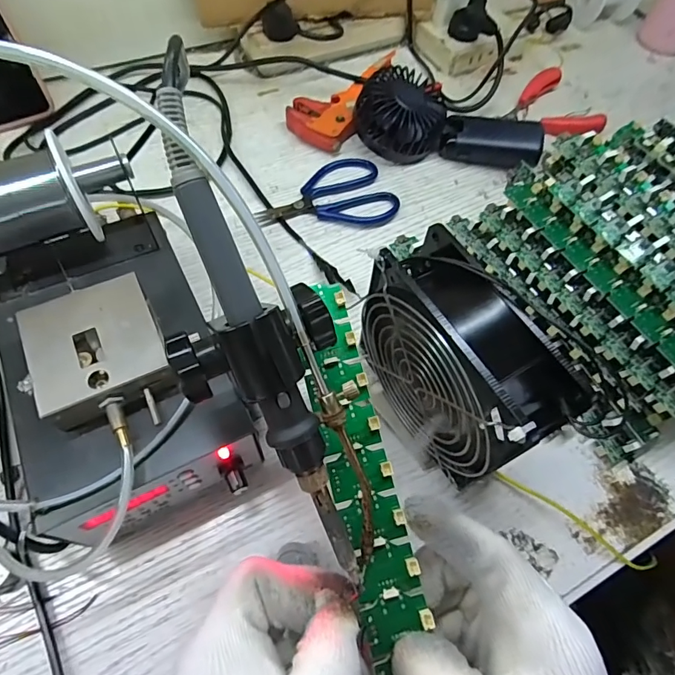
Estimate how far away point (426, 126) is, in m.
0.41
